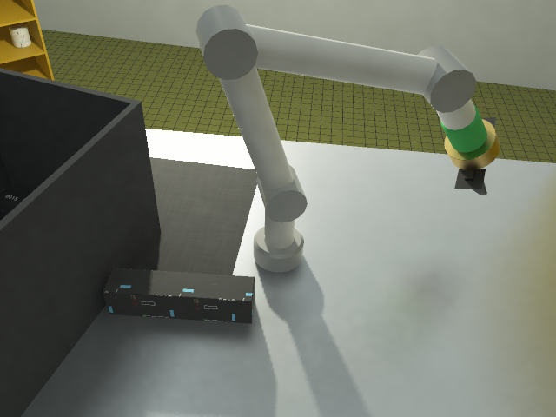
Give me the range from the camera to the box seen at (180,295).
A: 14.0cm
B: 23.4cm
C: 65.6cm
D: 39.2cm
C
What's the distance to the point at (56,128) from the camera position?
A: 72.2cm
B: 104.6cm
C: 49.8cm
A
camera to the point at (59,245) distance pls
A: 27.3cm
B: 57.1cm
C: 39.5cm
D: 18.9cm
B
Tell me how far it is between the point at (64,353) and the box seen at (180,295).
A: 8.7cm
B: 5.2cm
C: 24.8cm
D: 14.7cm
D
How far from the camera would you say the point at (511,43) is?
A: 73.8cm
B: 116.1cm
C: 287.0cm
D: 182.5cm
C
